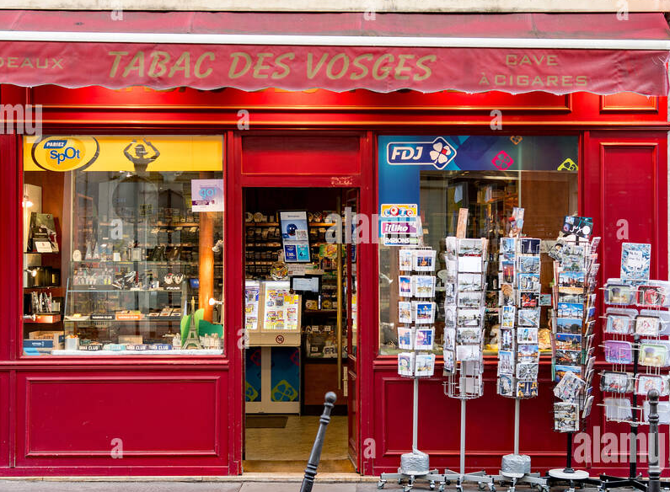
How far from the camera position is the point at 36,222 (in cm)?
837

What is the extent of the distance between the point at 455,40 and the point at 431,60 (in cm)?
26

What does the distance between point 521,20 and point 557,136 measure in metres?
1.14

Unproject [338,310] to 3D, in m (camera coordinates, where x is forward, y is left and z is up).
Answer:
(11.08, -0.05, -0.82)

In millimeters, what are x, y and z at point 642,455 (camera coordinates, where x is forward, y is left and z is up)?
(8040, -2894, -1970)

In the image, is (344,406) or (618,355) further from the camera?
(344,406)

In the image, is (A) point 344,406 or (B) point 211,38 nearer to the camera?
(B) point 211,38

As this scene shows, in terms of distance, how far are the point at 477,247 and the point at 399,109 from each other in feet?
4.96

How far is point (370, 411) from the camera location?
321 inches

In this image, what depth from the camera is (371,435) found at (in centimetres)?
813

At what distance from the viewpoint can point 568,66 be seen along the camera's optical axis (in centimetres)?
734

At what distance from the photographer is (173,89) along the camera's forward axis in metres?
8.19

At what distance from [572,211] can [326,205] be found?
3716 millimetres

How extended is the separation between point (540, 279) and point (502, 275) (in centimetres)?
54

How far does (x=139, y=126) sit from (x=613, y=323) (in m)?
4.68

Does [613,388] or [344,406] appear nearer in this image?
[613,388]

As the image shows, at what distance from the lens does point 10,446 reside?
807 centimetres

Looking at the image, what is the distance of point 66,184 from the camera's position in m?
8.44

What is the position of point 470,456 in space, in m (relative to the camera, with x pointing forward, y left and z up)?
(8.04, -1.27, -1.96)

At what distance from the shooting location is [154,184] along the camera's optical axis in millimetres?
8473

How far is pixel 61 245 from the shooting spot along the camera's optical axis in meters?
8.49
